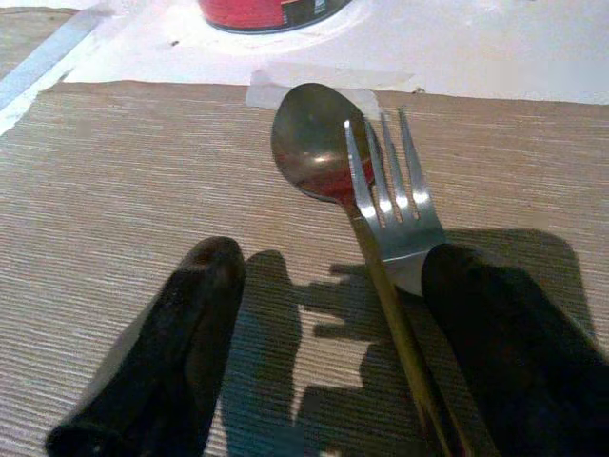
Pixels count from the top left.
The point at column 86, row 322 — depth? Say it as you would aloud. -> one hundred eighteen millimetres
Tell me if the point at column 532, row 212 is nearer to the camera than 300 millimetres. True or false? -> true
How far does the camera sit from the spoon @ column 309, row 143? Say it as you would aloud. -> one hundred forty-one millimetres
